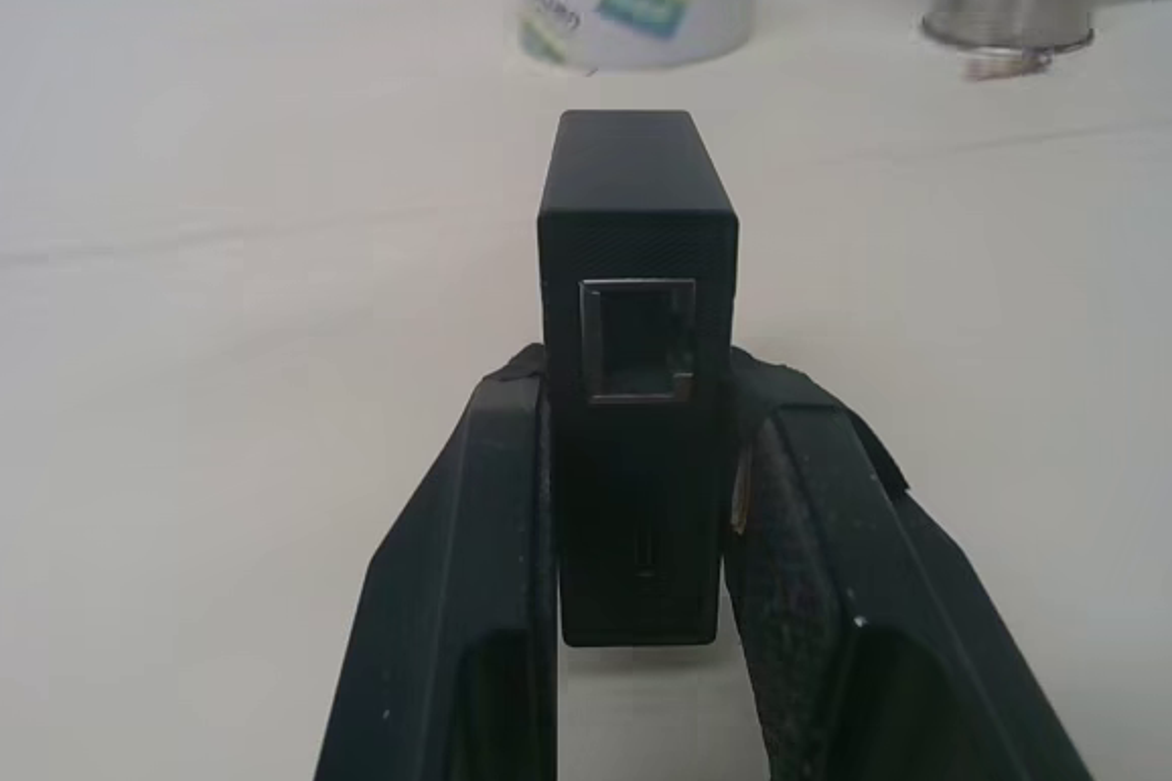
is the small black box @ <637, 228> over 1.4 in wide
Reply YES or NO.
NO
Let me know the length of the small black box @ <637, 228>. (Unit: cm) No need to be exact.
7
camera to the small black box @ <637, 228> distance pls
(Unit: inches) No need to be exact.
3
